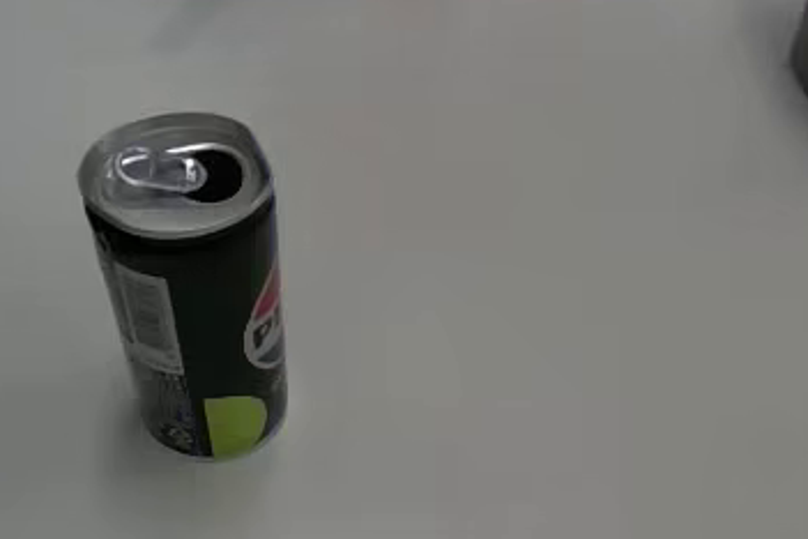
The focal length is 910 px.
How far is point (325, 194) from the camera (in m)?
0.393
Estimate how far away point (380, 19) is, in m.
0.485
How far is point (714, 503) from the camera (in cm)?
31.0
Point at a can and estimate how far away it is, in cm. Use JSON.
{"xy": [185, 231], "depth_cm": 23.0}
